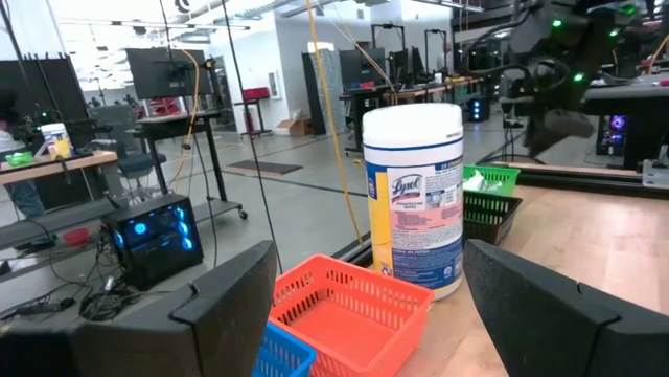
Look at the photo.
The surface at [215, 348] lies at roughly 67 millimetres from the camera.
Judging by eye, the surface at [115, 111] is 3202 millimetres from the camera.
Judging by eye, the surface at [592, 43] is 427 millimetres from the camera.
